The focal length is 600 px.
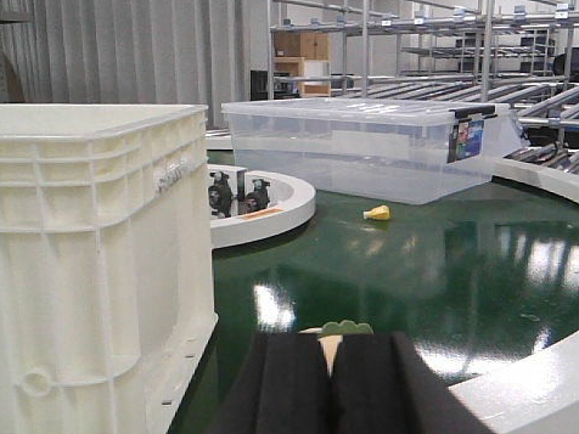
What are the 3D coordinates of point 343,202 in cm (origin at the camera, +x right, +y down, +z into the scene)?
(10.4, -2.8, 114.6)

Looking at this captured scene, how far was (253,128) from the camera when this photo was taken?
146.6 centimetres

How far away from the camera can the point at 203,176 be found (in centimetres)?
56.6

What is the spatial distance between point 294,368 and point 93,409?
29.1cm

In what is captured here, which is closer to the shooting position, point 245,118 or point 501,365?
point 501,365

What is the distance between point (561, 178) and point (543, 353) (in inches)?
33.01

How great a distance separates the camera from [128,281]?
36.1 centimetres

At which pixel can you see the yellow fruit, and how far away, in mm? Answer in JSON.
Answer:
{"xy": [377, 213], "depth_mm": 1036}

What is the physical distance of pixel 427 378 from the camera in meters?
0.099

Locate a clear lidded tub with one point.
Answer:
(364, 146)

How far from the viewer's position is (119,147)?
1.152 ft

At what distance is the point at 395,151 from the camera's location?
3.845ft

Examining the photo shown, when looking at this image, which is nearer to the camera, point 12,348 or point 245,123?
point 12,348

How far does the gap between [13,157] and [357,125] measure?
38.05 inches

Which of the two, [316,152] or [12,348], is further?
[316,152]

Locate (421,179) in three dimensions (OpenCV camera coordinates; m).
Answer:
(0.253, -0.073, 1.142)

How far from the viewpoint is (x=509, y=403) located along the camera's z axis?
1.162ft

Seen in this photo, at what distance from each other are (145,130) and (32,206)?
90 millimetres

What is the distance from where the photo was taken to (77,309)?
0.345 m
